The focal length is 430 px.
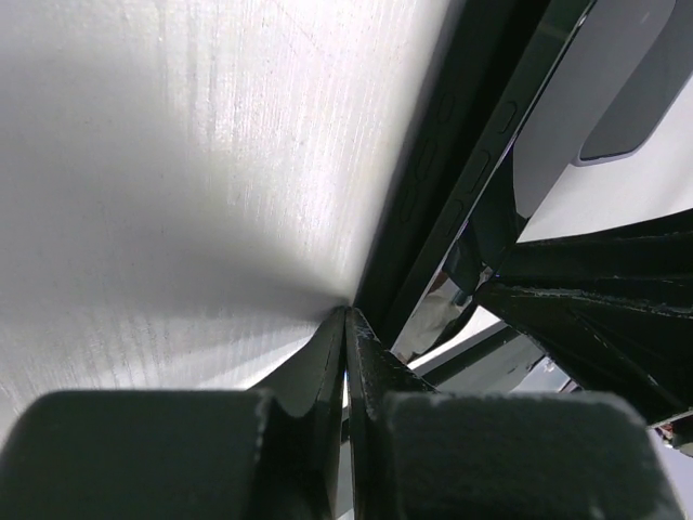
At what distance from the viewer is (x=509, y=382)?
41.7 cm

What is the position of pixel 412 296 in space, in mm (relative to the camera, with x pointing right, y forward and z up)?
(20, 136, -9)

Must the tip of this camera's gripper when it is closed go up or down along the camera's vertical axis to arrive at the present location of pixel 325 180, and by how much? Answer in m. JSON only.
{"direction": "up", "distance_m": 0.038}

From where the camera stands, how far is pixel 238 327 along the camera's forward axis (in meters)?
0.117

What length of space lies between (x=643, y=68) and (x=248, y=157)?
148mm

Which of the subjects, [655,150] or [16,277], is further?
[655,150]

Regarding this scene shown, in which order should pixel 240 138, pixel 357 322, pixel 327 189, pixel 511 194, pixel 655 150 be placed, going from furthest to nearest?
pixel 655 150 → pixel 511 194 → pixel 357 322 → pixel 327 189 → pixel 240 138

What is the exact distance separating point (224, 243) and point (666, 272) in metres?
0.152

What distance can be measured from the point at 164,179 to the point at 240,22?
0.030 meters

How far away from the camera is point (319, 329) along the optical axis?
119 millimetres

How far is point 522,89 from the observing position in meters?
0.095

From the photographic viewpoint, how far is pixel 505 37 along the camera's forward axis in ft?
0.303

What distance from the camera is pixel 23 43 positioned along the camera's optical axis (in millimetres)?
54

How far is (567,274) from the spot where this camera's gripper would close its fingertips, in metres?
0.089

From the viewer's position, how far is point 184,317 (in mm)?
102

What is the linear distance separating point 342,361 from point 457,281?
76 mm

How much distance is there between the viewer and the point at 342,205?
0.112 m

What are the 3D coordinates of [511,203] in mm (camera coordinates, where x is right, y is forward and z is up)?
(58, 152, 23)

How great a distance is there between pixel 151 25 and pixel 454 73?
2.64 inches

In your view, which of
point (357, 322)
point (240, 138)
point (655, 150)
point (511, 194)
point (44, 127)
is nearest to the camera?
point (44, 127)

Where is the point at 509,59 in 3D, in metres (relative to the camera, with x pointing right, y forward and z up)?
(0.036, 0.095, 0.047)

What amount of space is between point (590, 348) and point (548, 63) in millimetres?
115

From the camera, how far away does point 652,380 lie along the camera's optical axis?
0.497 ft

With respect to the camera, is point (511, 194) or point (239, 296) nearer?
point (239, 296)

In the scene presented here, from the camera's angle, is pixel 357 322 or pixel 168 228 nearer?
pixel 168 228

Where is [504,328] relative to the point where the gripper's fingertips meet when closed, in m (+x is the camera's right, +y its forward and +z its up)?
(0.116, 0.166, -0.029)

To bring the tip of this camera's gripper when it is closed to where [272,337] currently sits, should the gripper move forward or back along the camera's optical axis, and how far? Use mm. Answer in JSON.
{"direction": "back", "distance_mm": 20}
